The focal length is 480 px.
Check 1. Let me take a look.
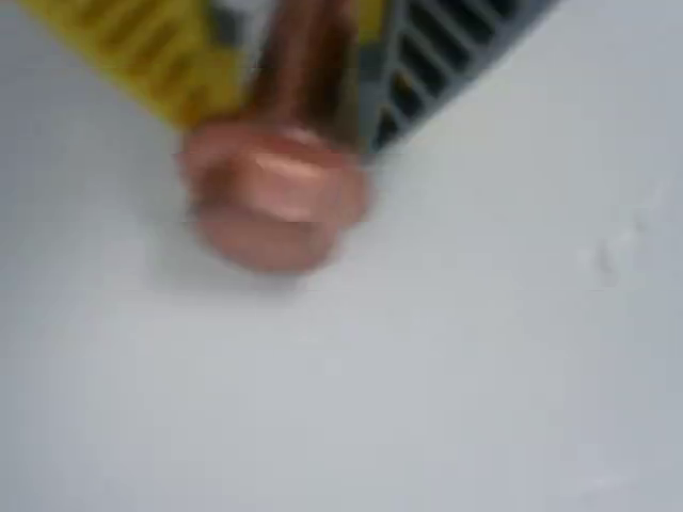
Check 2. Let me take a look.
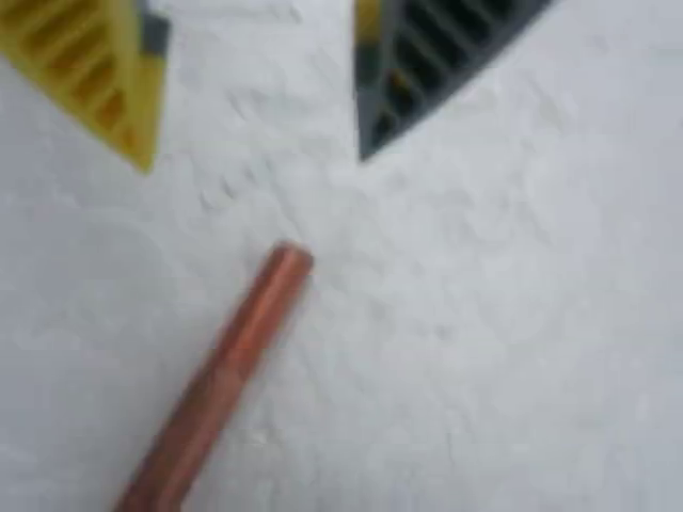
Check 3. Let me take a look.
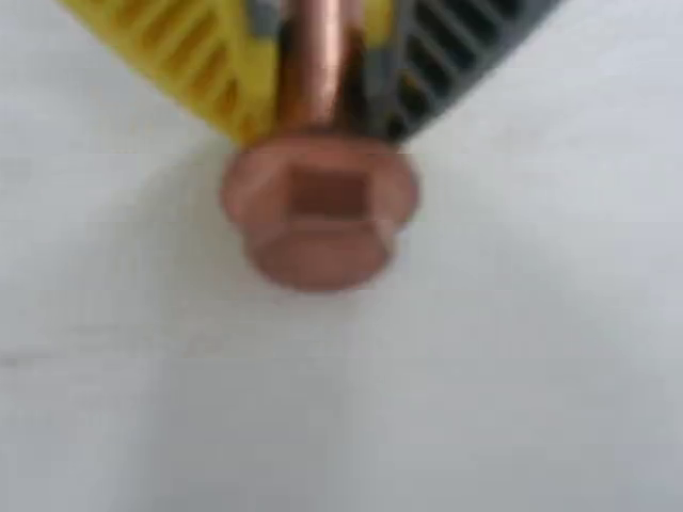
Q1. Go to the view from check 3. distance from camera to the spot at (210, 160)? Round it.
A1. About 12 centimetres

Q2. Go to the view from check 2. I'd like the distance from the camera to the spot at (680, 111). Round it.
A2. About 17 centimetres

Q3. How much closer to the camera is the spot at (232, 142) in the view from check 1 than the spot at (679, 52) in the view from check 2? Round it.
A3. 9 centimetres

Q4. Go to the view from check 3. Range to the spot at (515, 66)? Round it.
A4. About 11 centimetres

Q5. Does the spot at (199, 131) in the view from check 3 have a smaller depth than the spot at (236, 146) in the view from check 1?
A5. No

